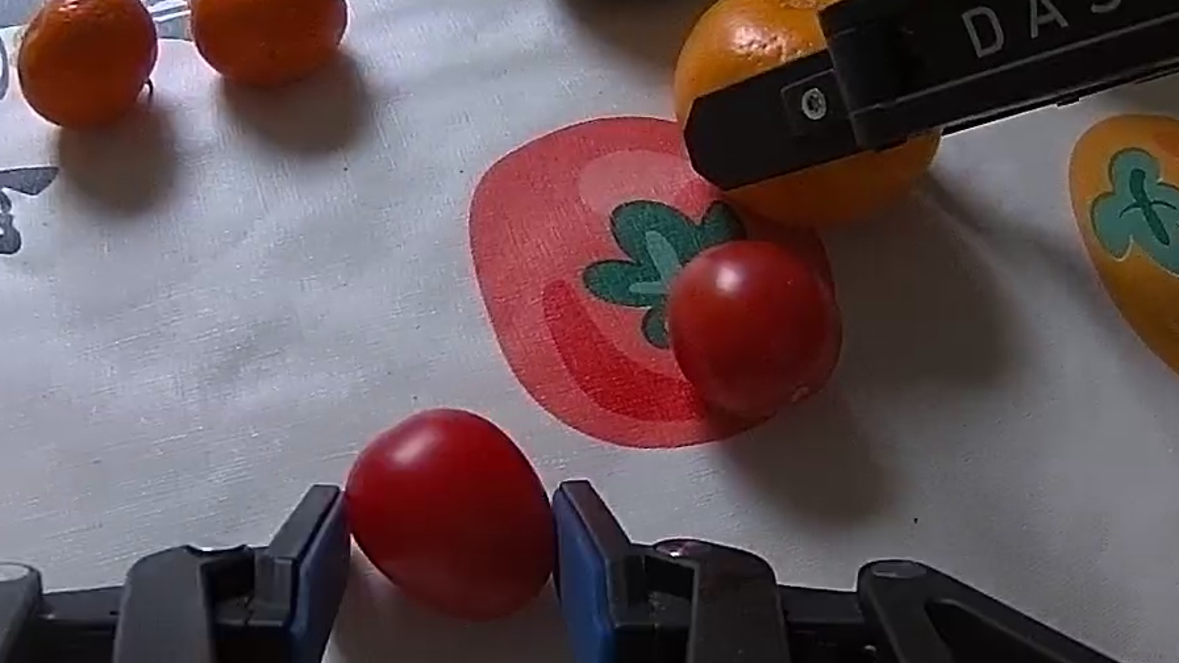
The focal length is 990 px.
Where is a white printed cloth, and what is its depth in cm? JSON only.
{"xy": [154, 325], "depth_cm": 19.9}
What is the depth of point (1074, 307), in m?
0.19
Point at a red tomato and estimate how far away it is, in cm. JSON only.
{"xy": [450, 515], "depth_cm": 13.9}
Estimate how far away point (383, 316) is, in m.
0.20
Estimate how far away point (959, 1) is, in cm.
10.3
